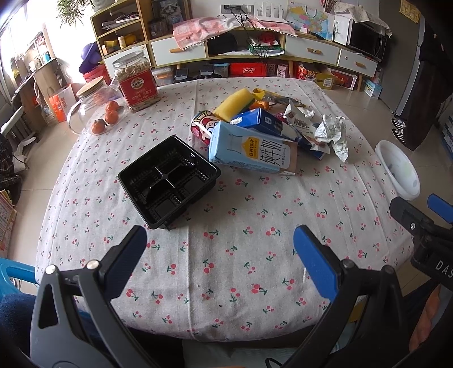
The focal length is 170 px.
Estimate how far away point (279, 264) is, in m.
0.179
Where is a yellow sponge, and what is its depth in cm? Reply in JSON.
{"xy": [241, 98], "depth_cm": 25.3}
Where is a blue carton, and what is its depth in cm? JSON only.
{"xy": [236, 146], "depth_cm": 20.4}
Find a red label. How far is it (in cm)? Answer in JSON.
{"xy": [139, 87], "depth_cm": 34.7}
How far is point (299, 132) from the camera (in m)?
0.244
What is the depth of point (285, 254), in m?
0.185
